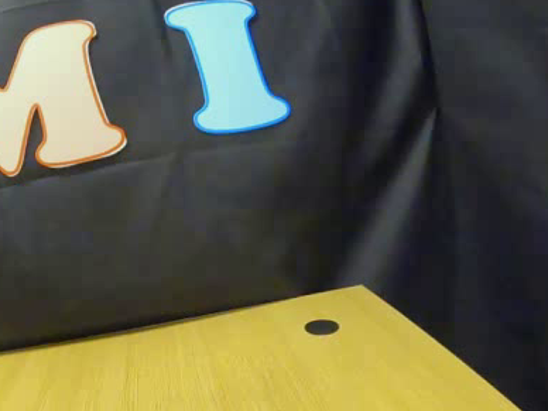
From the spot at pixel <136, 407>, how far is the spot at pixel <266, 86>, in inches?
25.6
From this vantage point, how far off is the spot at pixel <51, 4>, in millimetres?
695
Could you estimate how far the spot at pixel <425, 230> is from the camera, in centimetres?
98.1
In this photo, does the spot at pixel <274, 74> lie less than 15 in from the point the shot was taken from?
no
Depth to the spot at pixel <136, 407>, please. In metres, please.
0.499
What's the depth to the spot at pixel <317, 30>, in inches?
33.7
